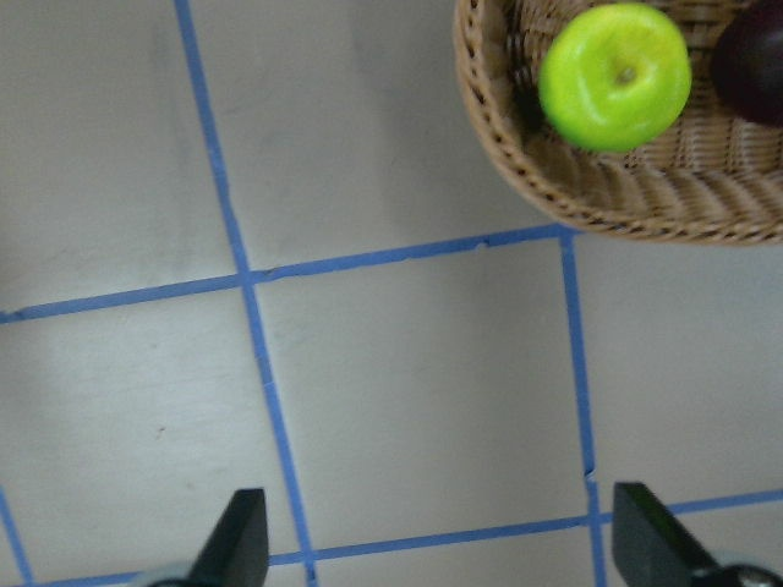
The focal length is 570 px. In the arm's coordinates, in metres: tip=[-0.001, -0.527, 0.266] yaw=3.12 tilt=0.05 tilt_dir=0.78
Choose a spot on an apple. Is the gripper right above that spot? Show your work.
Apple: at (616, 70)
Going straight down, the gripper lands at: (422, 319)
Offset right in the image ≈ 0.108 m
Offset up in the image ≈ 0.154 m
Image right, in the arm's axes = (cos(yaw), sin(yaw)) = (cos(3.12), sin(3.12)) = (-1.000, 0.022)
Image up, in the arm's axes = (-sin(yaw), cos(yaw)) = (-0.022, -1.000)
Move = offset right * image right + offset up * image up = 0.108 * (-1.000, 0.022) + 0.154 * (-0.022, -1.000) = (-0.111, -0.152) m
Goal = tip + move = (-0.001, -0.527) + (-0.111, -0.152) = (-0.112, -0.679) m
Length of the move = sqrt((-0.111)^2 + (-0.152)^2) = 0.188 m
Lined up (within 0.02 m)? 0.188 >= 0.02, so no
